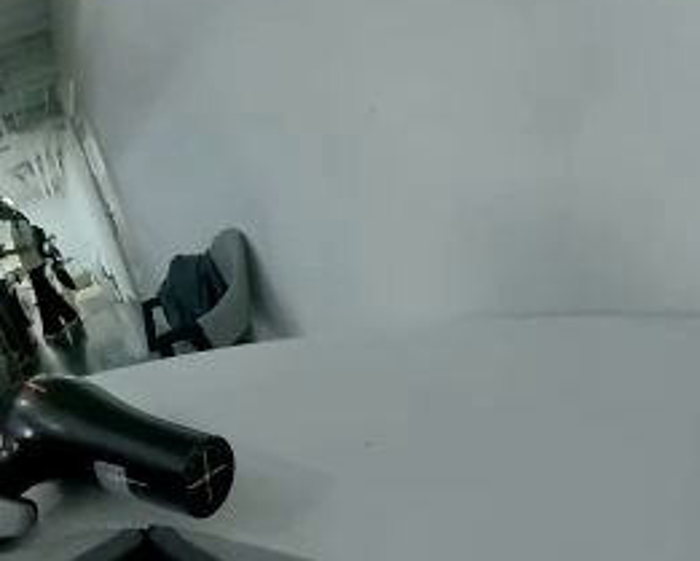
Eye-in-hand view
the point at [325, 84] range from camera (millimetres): 719
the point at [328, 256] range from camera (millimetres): 915
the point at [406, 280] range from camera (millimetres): 763
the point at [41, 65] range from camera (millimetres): 2620
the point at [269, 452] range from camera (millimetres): 272
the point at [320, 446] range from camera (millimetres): 272
